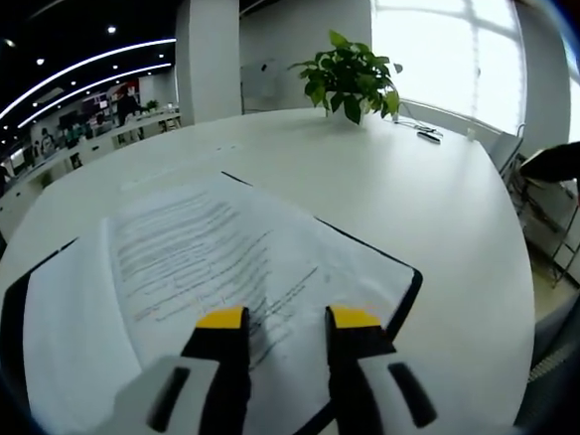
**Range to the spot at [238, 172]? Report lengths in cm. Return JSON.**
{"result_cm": 32.7}

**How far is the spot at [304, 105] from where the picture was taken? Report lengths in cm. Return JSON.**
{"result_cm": 253.0}

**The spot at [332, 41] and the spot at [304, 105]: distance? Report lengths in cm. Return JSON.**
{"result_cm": 210.8}

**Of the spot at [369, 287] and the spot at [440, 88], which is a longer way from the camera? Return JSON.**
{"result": "spot at [440, 88]"}

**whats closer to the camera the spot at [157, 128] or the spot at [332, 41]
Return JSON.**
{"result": "spot at [332, 41]"}

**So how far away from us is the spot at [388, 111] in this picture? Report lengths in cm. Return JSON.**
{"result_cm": 67.6}

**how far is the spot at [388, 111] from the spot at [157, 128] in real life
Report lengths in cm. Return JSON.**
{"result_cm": 470.7}

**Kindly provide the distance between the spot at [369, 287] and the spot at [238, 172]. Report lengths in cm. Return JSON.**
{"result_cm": 26.8}

